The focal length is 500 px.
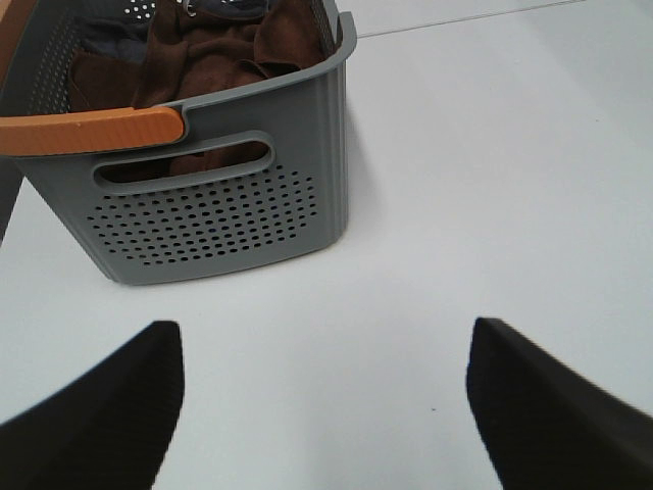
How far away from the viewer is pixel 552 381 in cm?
8.8

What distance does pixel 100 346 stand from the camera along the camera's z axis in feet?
1.371

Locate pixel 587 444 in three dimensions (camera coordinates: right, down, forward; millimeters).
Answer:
(38, 32, 73)

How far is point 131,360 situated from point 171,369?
18 mm

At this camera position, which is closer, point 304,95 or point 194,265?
point 304,95

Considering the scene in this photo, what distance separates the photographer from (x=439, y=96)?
60.8 centimetres

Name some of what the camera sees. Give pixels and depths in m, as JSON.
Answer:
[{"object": "reddish-brown plush towel", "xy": [214, 60], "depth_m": 0.504}]

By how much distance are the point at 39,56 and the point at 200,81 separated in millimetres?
136

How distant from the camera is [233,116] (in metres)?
0.316

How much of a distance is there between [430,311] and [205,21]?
395 mm

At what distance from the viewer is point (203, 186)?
0.356 m

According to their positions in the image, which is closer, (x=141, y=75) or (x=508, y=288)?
(x=508, y=288)

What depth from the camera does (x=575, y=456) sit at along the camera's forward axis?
7.6 cm

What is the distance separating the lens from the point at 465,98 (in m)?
0.600

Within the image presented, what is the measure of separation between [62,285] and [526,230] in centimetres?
42.7

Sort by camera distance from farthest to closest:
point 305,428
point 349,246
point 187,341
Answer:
1. point 349,246
2. point 187,341
3. point 305,428

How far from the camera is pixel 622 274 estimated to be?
423 mm

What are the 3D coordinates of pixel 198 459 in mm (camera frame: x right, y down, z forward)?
(-87, 164, 352)
